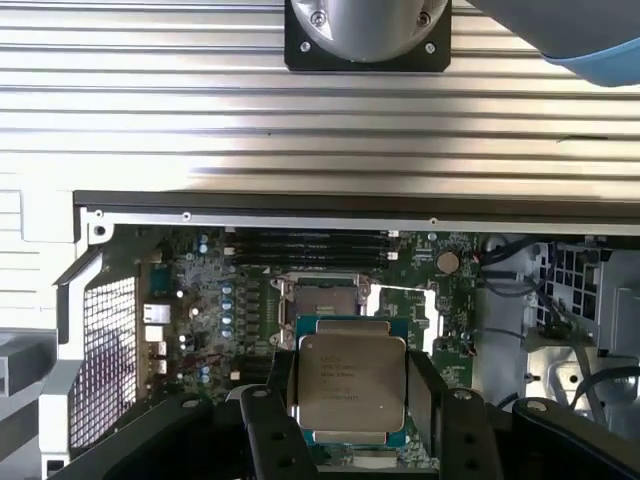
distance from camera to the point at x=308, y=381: 0.16 m
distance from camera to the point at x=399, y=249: 0.37 m
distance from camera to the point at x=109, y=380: 0.30 m
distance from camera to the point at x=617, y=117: 0.38 m
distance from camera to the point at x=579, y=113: 0.38 m
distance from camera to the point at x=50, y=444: 0.23 m
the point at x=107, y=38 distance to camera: 0.39 m
